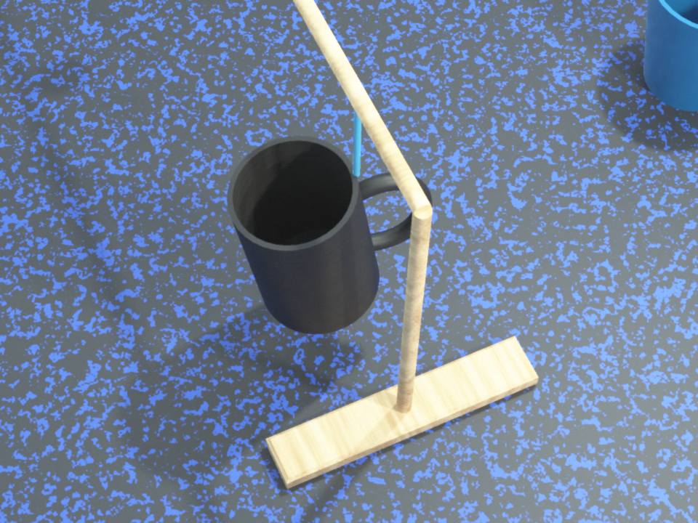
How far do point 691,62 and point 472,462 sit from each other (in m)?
0.286

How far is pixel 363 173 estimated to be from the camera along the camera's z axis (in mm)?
989

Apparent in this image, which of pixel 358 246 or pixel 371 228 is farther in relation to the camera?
pixel 371 228

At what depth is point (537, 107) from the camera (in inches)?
40.02

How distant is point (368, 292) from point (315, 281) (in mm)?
56

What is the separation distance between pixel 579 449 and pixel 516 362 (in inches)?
2.43

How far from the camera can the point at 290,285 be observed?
0.818 m

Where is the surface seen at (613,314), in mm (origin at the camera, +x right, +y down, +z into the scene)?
(160, 32, 939)

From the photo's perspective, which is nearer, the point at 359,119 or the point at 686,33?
the point at 359,119

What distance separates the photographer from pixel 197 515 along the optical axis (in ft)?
2.862

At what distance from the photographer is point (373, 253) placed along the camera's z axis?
854 mm

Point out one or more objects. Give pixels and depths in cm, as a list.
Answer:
- mug (302,210): 87.6 cm

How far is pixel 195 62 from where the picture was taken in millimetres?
1032

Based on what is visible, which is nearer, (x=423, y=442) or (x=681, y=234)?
(x=423, y=442)

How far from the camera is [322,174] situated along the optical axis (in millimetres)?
840

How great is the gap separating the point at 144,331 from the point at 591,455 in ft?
0.897

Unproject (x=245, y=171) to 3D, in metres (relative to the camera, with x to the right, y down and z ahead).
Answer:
(-0.054, -0.047, 0.814)

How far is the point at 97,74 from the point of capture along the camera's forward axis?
102.6cm
